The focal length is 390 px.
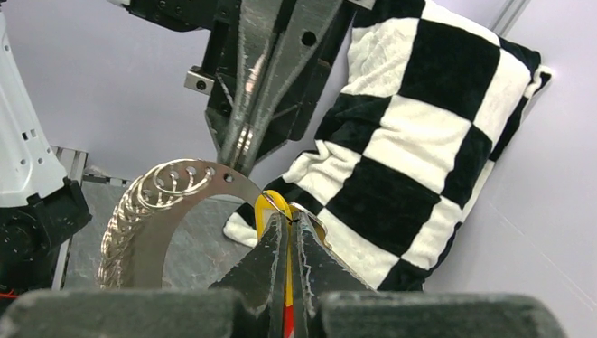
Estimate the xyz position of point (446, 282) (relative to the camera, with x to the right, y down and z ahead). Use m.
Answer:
(0.326, 0.250, 0.857)

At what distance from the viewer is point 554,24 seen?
2.546 feet

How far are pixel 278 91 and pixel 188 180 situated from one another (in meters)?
0.057

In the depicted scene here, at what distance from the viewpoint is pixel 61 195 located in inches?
17.11

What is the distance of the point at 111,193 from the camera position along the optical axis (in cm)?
69.1

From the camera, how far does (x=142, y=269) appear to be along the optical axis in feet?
0.521

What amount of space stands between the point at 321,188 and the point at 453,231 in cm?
26.9

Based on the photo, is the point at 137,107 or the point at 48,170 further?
the point at 137,107

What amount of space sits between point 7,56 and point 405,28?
591 millimetres

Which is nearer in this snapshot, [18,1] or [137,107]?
[18,1]

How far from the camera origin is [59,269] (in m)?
0.520

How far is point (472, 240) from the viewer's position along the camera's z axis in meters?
0.825

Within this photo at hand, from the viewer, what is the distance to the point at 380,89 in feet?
2.365

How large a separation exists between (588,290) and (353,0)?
0.677m

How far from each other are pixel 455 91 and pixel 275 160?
15.74 inches

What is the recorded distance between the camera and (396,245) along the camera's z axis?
67.8cm

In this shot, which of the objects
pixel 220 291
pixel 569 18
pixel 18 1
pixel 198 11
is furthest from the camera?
pixel 569 18

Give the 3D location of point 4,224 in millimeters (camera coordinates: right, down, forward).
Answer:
(-313, 59, 407)

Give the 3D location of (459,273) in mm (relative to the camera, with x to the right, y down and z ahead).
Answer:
(345, 224, 835)

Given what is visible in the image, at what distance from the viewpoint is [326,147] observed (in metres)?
0.747

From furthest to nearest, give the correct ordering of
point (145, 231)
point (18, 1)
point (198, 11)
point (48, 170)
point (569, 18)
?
point (569, 18) > point (18, 1) > point (48, 170) > point (198, 11) > point (145, 231)

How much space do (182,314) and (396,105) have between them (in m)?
0.701

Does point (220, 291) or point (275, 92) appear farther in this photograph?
point (275, 92)
